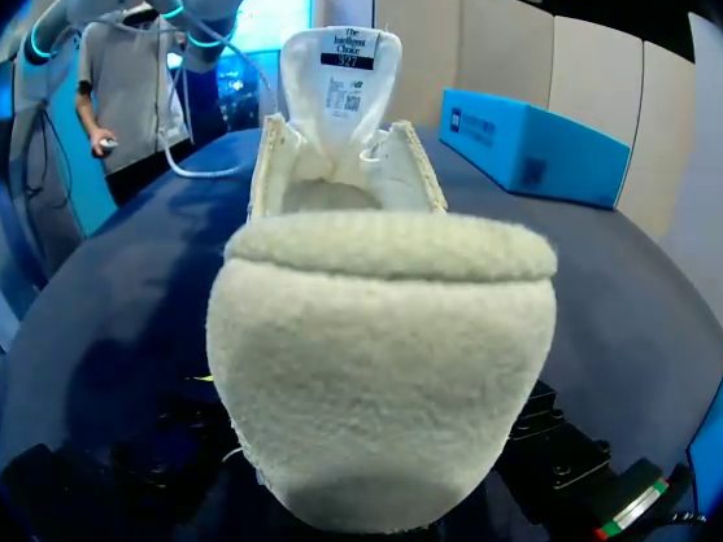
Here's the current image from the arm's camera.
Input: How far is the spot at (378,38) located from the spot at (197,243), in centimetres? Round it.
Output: Roughly 24 centimetres
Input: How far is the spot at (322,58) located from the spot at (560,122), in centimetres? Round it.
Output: Roughly 36 centimetres
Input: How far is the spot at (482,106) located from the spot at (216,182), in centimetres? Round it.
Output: Roughly 48 centimetres
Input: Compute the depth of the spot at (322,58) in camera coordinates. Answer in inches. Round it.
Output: Roughly 5 inches
